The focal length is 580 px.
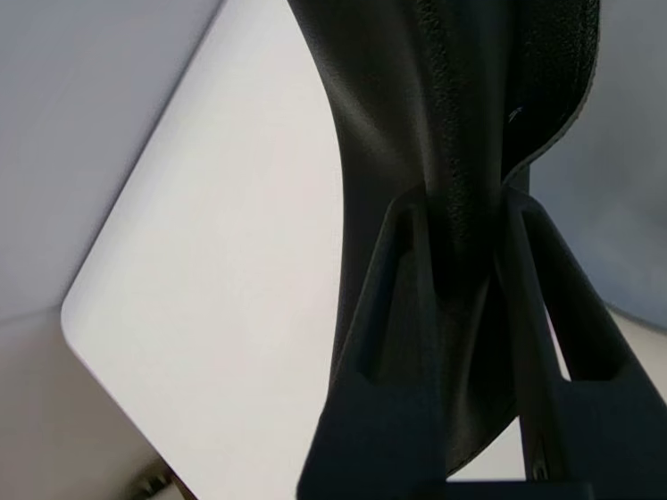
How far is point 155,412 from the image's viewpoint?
48.5 cm

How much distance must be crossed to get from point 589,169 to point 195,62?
27.5 centimetres

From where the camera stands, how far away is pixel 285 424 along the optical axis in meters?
0.417

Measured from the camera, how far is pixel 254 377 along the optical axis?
425 millimetres

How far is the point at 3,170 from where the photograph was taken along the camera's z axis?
37.4cm

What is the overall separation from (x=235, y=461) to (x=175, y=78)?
0.917ft

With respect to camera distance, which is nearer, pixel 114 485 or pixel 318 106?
pixel 318 106

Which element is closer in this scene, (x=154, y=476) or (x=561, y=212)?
(x=561, y=212)

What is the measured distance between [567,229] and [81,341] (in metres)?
0.413

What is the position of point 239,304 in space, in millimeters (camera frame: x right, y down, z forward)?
(-63, 38, 421)

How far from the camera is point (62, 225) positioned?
0.448 meters

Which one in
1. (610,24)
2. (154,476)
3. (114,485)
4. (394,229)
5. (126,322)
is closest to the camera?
(394,229)

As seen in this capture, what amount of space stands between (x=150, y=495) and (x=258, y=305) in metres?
1.029

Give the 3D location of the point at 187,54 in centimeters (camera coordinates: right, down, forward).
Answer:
(-9.7, -13.2, 40.5)

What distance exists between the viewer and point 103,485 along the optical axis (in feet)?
3.624

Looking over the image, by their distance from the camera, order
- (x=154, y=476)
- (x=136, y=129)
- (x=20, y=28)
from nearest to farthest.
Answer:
(x=20, y=28)
(x=136, y=129)
(x=154, y=476)

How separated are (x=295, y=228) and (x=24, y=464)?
0.504m

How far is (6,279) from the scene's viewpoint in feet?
1.472

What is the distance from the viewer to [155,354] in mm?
475

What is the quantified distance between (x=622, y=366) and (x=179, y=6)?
1.192 ft

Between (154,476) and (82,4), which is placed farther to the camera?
(154,476)

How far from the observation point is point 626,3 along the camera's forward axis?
0.821 ft

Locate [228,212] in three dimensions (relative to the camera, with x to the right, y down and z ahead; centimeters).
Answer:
(-7.0, -2.6, 41.3)
